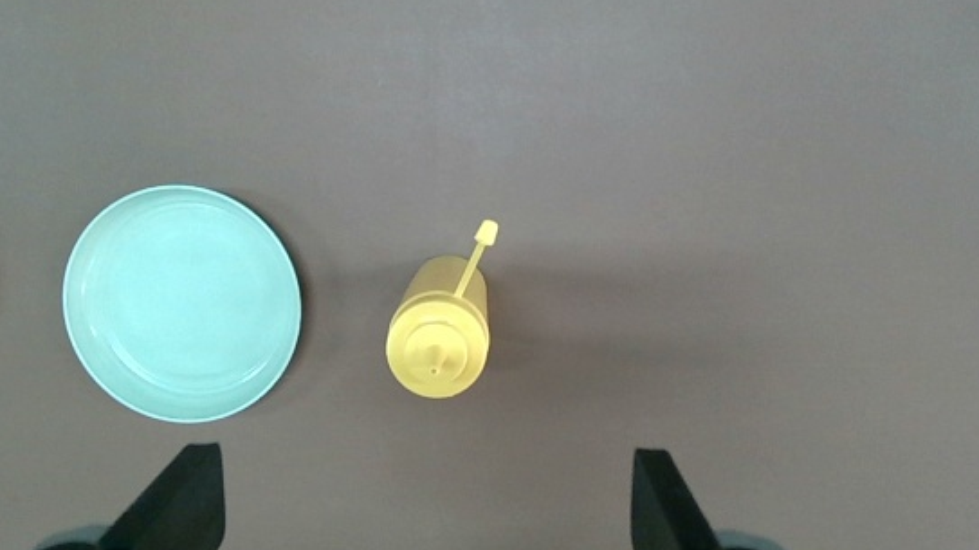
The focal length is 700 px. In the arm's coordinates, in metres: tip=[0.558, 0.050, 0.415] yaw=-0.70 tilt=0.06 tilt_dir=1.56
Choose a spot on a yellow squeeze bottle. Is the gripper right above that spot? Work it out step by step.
Yellow squeeze bottle: at (437, 347)
Where the gripper would land: (482, 249)
Gap right in the picture: about -0.022 m
Gap up in the picture: about -0.036 m
Picture right, in the arm's axes = (cos(yaw), sin(yaw)) = (cos(-0.70), sin(-0.70)) = (0.765, -0.644)
Picture up, in the arm's axes = (-sin(yaw), cos(yaw)) = (0.644, 0.765)
Move = gap right * picture right + gap up * picture up = -0.022 * (0.765, -0.644) + (-0.036) * (0.644, 0.765) = (-0.040, -0.013) m
New position = tip + move = (0.558, 0.050) + (-0.040, -0.013) = (0.518, 0.037) m
Distance to move = sqrt((-0.040)^2 + (-0.013)^2) = 0.042 m
Lined up (within 0.02 m)? 0.042 >= 0.02, so no
